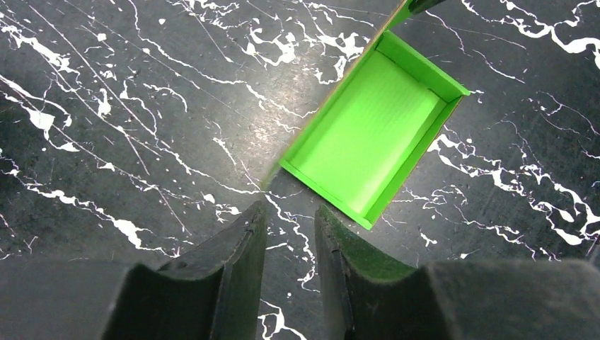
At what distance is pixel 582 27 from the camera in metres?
0.27

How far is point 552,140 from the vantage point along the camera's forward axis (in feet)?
0.87

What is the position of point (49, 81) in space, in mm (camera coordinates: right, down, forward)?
(-193, -72, 237)

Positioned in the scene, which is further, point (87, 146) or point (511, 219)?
point (511, 219)

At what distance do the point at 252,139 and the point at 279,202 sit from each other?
0.182 feet

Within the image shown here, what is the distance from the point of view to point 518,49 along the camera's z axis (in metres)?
0.26

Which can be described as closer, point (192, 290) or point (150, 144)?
point (192, 290)

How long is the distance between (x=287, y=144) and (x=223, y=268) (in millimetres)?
185

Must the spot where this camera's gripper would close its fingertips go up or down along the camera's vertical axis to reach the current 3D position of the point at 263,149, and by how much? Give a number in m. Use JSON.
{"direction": "up", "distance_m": 0.037}

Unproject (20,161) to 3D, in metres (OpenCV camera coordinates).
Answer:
(-0.214, -0.009, 0.236)

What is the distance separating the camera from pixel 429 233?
10.13 inches

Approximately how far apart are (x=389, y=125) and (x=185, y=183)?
0.564ft

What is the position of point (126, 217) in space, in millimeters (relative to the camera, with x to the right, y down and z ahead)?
(-133, 36, 241)

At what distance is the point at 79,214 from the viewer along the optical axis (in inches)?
9.40

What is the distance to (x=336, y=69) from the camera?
252 millimetres

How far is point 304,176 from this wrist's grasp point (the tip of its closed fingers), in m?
0.09

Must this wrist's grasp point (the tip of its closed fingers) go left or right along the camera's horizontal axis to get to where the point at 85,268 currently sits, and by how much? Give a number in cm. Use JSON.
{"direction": "left", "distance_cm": 2.1}

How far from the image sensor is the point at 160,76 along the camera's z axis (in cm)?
24.3

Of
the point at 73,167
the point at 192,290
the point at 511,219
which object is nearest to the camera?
the point at 192,290

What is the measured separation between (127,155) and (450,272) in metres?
0.26

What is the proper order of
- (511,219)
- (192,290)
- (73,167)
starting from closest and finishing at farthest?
(192,290) → (73,167) → (511,219)

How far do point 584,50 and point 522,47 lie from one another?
0.185ft

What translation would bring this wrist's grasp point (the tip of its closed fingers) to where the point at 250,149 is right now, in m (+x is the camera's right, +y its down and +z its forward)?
(-0.033, -0.037, 0.098)

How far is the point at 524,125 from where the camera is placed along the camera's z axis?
0.26 m

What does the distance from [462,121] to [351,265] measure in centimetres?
23.6

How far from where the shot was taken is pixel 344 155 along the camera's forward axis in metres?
0.25

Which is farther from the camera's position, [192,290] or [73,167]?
[73,167]
